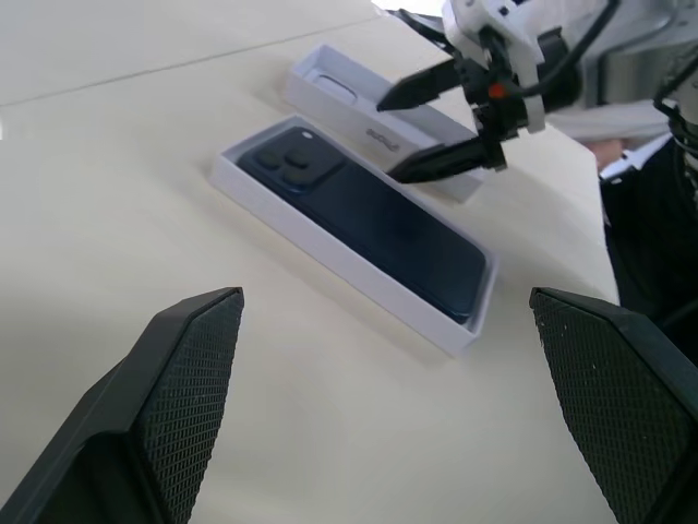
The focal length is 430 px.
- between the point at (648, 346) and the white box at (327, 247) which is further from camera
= white box at (327, 247)
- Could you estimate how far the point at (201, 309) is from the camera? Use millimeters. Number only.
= 81
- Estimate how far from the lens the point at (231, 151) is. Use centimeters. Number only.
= 23.3
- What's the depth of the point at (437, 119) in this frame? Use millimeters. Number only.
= 379
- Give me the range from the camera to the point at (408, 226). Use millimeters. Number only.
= 259
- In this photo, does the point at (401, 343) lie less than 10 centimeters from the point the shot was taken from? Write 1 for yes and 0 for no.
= 0
